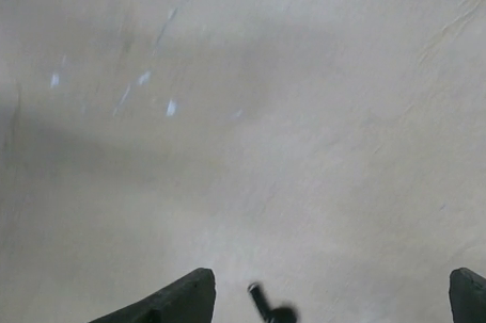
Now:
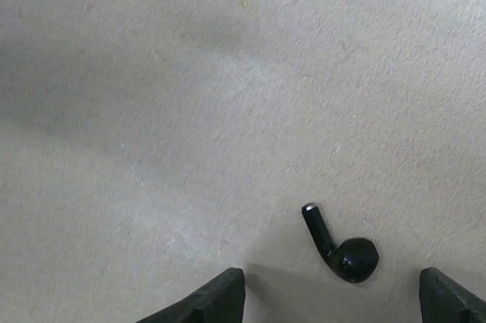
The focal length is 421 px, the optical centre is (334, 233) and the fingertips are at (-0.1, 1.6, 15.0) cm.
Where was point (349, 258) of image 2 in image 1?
[276, 320]
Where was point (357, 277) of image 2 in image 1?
out of view
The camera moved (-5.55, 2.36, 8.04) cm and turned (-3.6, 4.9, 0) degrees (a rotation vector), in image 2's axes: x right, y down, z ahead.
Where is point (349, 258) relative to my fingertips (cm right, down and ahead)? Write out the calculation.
Same point in image 1: (276, 320)
Lens distortion: small
Without the rotation = (276, 320) rotated by (3.6, -4.9, 0) degrees = (240, 294)
Parallax in x = 240 - 349 = -109 px
Pixels from centre = 240 - 334 = -94 px
Depth = (focal length * move right - pixels from centre * move ahead) / parallax = (421 * (-5.55) - (-94) * 8.04) / (-109) = (-2336.55 - (-755.76)) / (-109) = -1580.79 / (-109) = 14.5 cm
Right of the camera = (x - centre x) * depth / focal length = (349 - 334) * 14.5 / 421 = 0.5 cm
Down from the camera = (y - centre y) * depth / focal length = (258 - 233) * 14.5 / 421 = 0.9 cm
Offset = (right, down, depth) - fingertips = (0.5, 0.9, 14.5) - (-0.1, 1.6, 15.0) = (0.6, -0.7, -0.5) cm
If I closed now, would that point be between the fingertips? yes
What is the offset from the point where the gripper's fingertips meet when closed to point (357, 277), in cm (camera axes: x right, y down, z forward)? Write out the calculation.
Same point in image 1: out of view, so can't triangulate
Depth by eye ~ 14.6 cm
Right of the camera = (x - centre x) * depth / focal length = (357 - 334) * 14.6 / 421 = 0.8 cm
Down from the camera = (y - centre y) * depth / focal length = (277 - 233) * 14.6 / 421 = 1.5 cm
Offset = (right, down, depth) - fingertips = (0.8, 1.5, 14.6) - (-0.1, 1.6, 15.0) = (0.9, -0.1, -0.4) cm
If I closed now, would that point be between the fingertips? yes
